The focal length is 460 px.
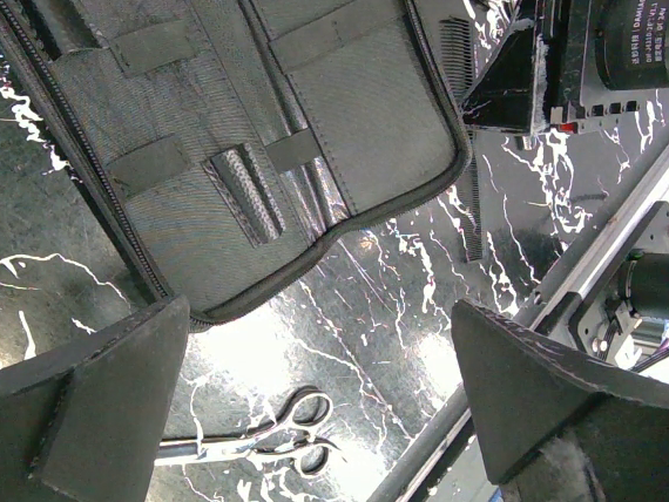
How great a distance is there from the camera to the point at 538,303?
40.1 cm

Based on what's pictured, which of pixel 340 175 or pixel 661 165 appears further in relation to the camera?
pixel 661 165

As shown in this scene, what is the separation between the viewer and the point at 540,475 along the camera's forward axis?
91 mm

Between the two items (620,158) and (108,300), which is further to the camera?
(620,158)

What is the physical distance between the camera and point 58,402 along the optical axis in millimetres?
76

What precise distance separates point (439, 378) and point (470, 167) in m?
0.161

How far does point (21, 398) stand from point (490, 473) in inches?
4.20

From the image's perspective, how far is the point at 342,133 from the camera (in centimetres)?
27.3

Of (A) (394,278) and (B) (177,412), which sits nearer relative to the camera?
(B) (177,412)

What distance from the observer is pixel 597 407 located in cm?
7.3

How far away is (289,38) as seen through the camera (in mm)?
253

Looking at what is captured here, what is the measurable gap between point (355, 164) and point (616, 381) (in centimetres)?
21.4

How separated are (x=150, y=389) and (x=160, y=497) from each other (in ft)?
0.539

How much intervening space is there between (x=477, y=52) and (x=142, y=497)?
1.167 feet

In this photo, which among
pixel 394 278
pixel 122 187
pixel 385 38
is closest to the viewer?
pixel 122 187

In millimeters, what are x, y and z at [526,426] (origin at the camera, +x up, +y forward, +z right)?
(-37, 97, 40)

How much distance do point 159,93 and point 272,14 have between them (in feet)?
0.259

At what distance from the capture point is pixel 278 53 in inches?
9.97

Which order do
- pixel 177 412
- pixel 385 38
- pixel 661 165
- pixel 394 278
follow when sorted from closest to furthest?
pixel 177 412 < pixel 385 38 < pixel 394 278 < pixel 661 165

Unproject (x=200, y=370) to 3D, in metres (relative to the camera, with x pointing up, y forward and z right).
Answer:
(-0.066, 0.250, -0.074)

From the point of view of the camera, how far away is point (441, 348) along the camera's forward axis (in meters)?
0.342

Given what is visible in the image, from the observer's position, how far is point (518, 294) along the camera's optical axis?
385 mm

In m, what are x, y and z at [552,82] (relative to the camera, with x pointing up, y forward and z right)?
(0.094, 0.257, 0.122)
